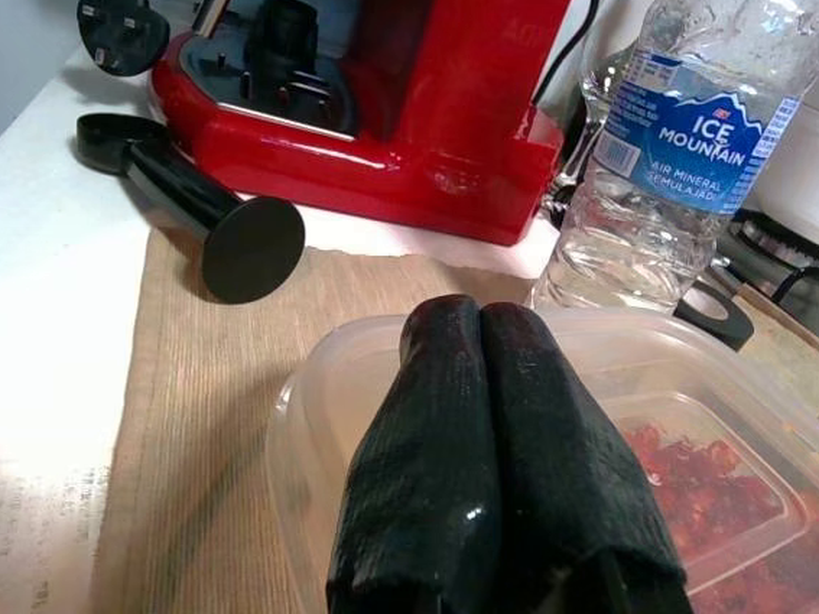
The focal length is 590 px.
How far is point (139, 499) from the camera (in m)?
0.16
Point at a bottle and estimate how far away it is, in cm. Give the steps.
Pixel: (738, 35)
Endpoints: (626, 76), (765, 158)
Size in the image = √((765 − 626)² + (158 − 76)²) = 161 px
Actual size ≈ 5.9 cm
Distance from the camera = focal length × actual size / size in the image = 590 × 5.9 / 161 = 21.6 cm
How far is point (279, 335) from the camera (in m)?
0.23
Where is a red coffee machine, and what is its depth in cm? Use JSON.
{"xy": [418, 130], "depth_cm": 33.4}
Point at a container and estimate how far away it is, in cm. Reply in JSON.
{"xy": [777, 530], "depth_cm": 16.7}
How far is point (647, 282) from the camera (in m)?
0.25
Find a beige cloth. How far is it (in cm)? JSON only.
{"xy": [189, 545], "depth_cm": 15.1}
